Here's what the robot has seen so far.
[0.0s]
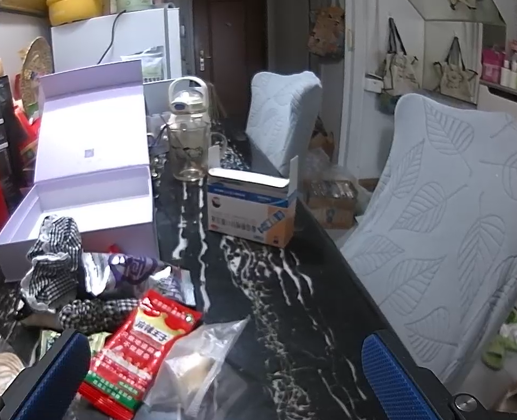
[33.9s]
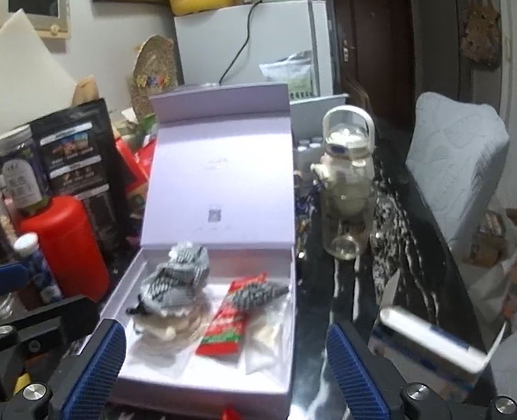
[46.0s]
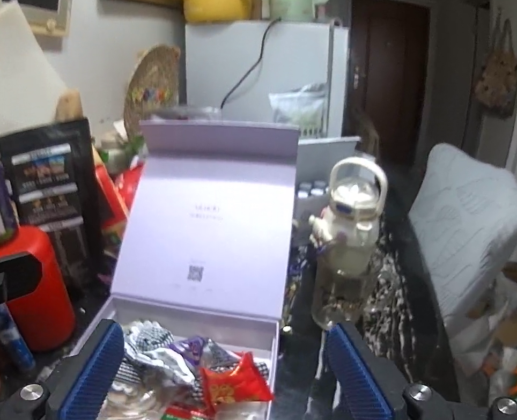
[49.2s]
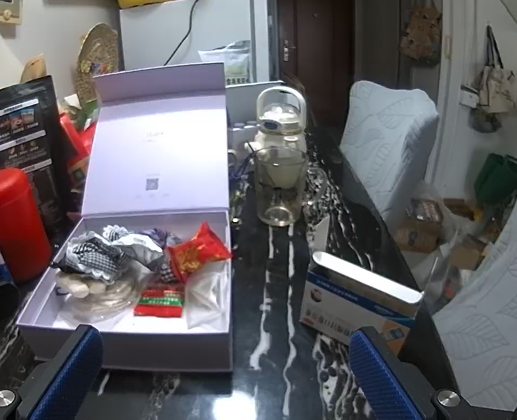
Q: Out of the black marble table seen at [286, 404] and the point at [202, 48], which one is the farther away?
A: point at [202, 48]
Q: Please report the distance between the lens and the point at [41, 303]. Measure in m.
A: 0.31
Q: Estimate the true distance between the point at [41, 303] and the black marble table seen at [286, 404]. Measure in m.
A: 0.29
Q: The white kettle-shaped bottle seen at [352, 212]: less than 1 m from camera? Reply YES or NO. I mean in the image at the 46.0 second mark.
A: YES.
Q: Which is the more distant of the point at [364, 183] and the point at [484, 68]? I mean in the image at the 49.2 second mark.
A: point at [484, 68]
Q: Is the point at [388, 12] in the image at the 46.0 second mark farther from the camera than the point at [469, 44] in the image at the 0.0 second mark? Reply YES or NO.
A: YES.
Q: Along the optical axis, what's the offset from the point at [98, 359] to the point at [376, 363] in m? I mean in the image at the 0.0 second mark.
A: -0.14
